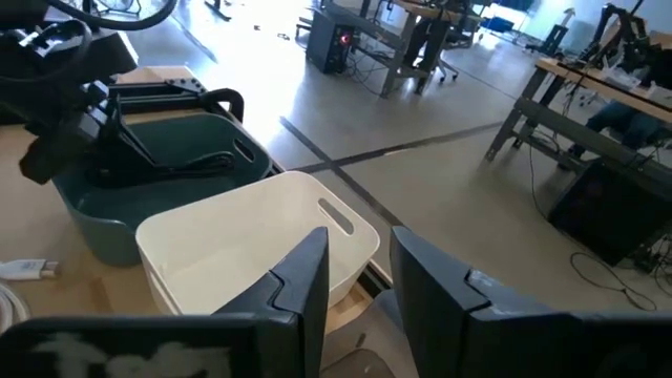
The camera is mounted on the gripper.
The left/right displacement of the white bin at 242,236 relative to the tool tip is twelve centimetres left.
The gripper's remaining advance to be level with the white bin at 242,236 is twenty-four centimetres.
